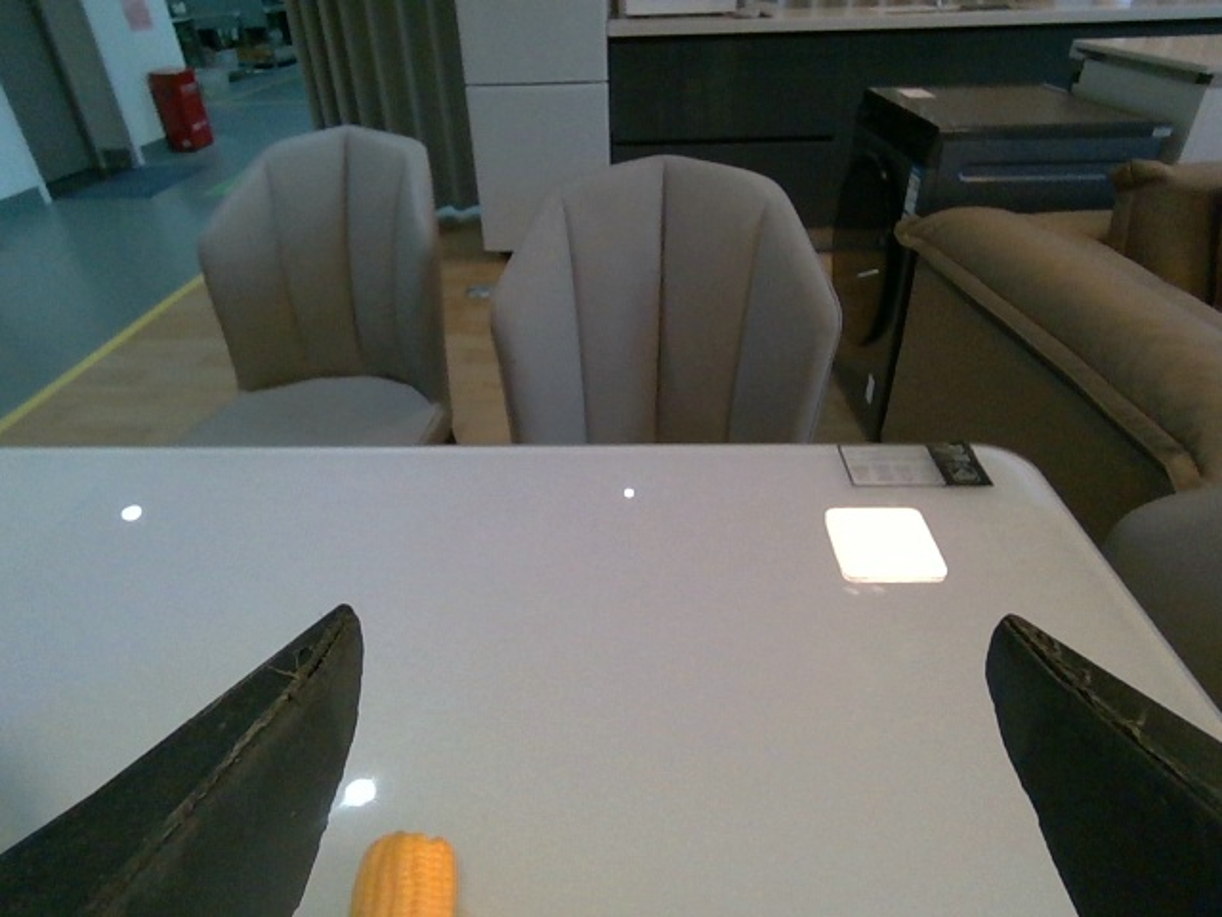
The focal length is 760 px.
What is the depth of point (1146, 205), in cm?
142.8
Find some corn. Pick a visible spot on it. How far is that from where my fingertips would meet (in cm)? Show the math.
Where the fingertips would meet: at (671, 638), depth ≈ 10.0 cm
Corn: at (405, 879), depth ≈ 36.0 cm
Forward = object depth - fingertip depth = 36.0 - 10.0 = 26.0 cm
Right of the fingertips ≈ -10.6 cm
Down from the fingertips ≈ 17.4 cm
Distance = sqrt(forward^2 + right^2 + down^2) = sqrt(26.0^2 + (-10.6)^2 + 17.4^2) = 33.0 cm
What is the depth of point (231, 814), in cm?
7.1
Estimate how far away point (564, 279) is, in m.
1.008
